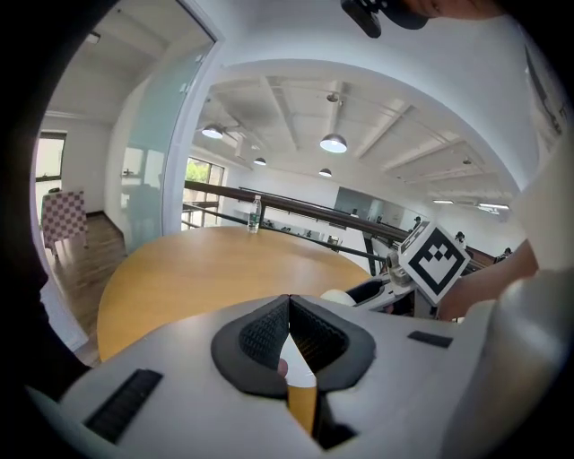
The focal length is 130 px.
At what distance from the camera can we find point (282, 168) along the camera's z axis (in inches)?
240.44

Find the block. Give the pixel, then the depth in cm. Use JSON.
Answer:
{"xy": [339, 297], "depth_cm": 18.6}

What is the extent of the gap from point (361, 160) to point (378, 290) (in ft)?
22.647

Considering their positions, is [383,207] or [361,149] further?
[383,207]

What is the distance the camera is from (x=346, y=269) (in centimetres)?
60.4

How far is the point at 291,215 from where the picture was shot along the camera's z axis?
5708 mm

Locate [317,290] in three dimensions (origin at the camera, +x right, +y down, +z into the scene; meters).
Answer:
(0.098, 0.201, 0.411)

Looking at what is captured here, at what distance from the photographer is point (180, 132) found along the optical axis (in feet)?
2.416

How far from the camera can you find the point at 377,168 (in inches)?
208.82

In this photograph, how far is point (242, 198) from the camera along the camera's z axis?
0.983 meters

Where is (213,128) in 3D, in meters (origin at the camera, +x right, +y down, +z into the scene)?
(-1.723, -2.335, 2.517)

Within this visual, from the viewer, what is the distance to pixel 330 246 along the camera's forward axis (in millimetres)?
920

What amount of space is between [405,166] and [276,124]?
5.251 meters

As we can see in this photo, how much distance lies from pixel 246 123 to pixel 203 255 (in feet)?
17.709

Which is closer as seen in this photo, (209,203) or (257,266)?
(257,266)

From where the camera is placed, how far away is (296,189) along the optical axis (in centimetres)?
626.4

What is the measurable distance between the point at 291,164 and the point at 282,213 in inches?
95.23

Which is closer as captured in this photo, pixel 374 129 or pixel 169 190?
pixel 169 190
